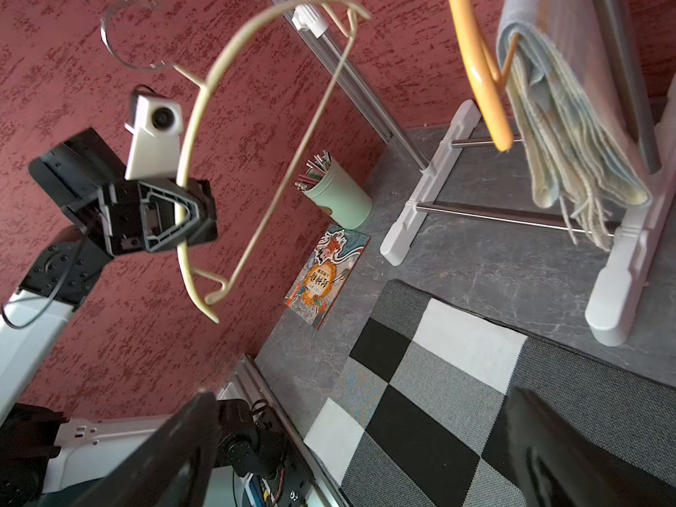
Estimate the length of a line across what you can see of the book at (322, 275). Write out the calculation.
Actual size ≈ 23.0 cm
Edge pixels: (300, 315), (349, 230)
Apparent size = √((349 - 300)² + (315 - 230)²) = 98 px
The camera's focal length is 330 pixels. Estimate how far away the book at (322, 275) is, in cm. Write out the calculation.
Distance from the camera = focal length × actual size / apparent size = 330 × 23.0 / 98 = 77.4 cm
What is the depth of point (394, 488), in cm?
43.4
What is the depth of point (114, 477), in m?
0.065
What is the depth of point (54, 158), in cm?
33.7
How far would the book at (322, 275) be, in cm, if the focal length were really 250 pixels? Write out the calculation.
Distance from the camera = focal length × actual size / apparent size = 250 × 23.0 / 98 = 58.7 cm
